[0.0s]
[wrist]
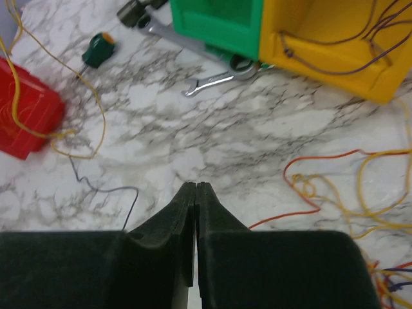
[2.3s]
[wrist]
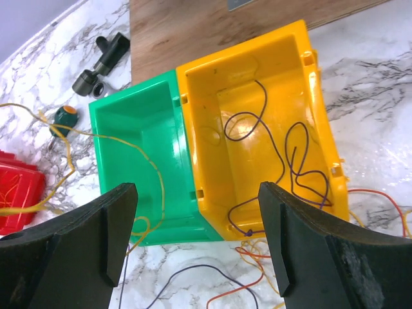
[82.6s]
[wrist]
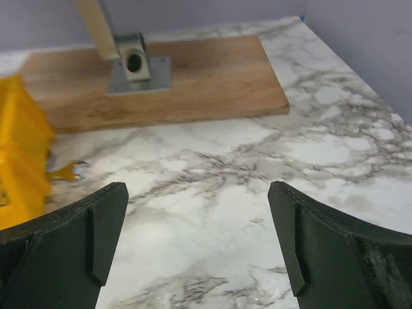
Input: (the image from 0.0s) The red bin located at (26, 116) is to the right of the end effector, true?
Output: No.
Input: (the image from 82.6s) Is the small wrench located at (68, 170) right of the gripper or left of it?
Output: left
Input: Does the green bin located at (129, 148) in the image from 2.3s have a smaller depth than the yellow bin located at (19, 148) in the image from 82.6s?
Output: No.
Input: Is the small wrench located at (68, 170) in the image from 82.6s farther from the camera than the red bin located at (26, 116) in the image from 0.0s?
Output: No.
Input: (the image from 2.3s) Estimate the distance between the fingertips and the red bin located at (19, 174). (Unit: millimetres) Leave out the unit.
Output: 426
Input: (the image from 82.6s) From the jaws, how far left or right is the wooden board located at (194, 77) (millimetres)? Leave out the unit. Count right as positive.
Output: -14
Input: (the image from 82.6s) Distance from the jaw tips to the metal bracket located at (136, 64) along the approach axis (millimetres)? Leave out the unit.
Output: 256
